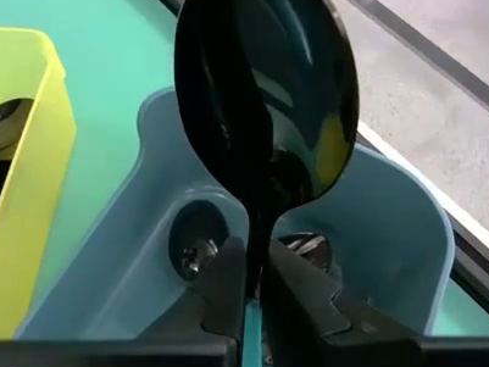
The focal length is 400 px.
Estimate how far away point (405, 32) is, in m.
1.464
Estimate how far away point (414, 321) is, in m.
0.145
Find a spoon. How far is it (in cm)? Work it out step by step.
Location: (266, 73)
Endpoints: (190, 144), (357, 102)
Span in pixels = √((357 - 190)² + (144 - 102)²) = 172 px
Actual span ≈ 3.7 cm
Depth = focal length · actual span / span in pixels = 400 · 3.7 / 172 = 8.6 cm
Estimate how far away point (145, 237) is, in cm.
22.1
